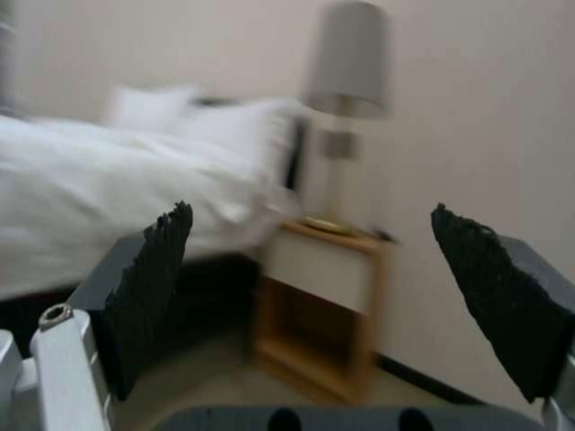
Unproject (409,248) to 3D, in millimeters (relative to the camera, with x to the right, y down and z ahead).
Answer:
(496, 99, 1201)

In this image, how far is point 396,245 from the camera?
1.227 m

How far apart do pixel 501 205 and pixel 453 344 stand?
1.393 ft

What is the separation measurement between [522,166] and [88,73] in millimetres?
2848

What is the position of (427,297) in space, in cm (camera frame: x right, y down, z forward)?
(54.9, 24.2, 115.7)

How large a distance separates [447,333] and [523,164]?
53.4 cm

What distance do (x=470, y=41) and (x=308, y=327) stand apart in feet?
3.538

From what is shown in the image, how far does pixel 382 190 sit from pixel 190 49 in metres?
1.353

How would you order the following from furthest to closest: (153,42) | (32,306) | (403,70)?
(153,42) > (403,70) > (32,306)

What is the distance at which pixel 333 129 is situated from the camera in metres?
1.394

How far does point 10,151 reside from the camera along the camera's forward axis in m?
0.490

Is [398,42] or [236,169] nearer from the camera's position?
[236,169]

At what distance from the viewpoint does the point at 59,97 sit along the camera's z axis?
251.8 centimetres

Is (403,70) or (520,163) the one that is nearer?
(520,163)

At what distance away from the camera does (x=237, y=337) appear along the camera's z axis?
48.42 inches

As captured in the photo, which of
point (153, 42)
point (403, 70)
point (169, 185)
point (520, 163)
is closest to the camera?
point (169, 185)

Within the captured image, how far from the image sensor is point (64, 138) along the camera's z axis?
0.582m

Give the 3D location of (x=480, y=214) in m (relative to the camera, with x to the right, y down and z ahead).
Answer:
(0.717, -0.004, 1.088)

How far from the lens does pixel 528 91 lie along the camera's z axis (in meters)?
1.042

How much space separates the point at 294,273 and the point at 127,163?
22.51 inches

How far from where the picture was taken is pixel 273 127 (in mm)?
1333

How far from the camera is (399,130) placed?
4.103ft

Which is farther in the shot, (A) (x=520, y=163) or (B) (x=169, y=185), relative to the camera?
(A) (x=520, y=163)
